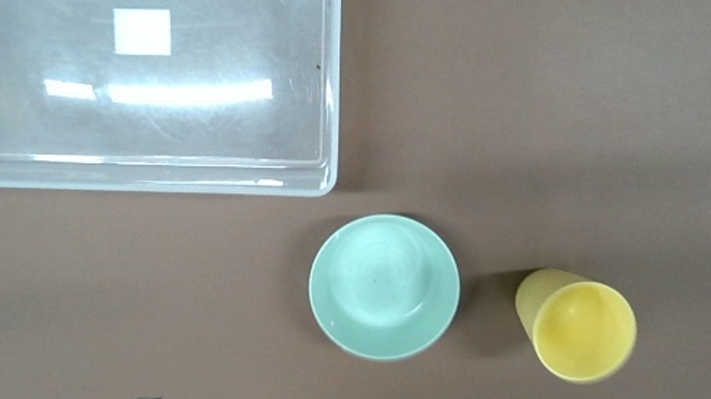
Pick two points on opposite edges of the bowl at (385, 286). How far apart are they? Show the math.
Real size ≈ 12.2 cm
Edges: (309, 287), (460, 287)
Apparent size = 460 - 309 = 151 px
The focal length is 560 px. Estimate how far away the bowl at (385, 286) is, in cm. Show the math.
Distance = focal length · real size / apparent size = 560 · 12.2 / 151 = 45.2 cm
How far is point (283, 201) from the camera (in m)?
0.47
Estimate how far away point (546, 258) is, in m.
0.48
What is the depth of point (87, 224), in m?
0.48
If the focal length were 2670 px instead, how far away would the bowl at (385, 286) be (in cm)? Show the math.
Distance = focal length · real size / apparent size = 2670 · 12.2 / 151 = 215.7 cm
